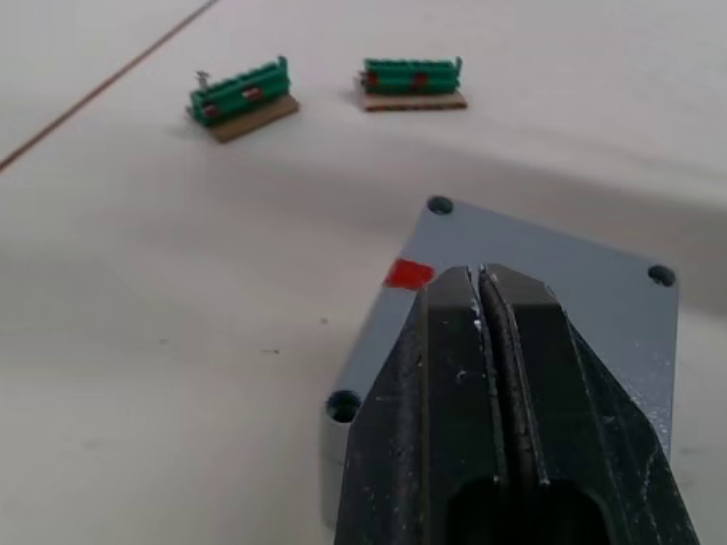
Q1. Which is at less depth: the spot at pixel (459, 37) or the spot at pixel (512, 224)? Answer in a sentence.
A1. The spot at pixel (512, 224) is nearer the lens.

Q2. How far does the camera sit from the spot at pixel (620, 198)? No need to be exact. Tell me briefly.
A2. Looks like 267 mm.

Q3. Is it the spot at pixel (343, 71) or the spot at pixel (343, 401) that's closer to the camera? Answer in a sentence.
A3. I'd say the spot at pixel (343, 401).

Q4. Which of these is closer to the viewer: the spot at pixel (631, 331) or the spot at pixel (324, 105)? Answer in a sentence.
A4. It's the spot at pixel (631, 331).

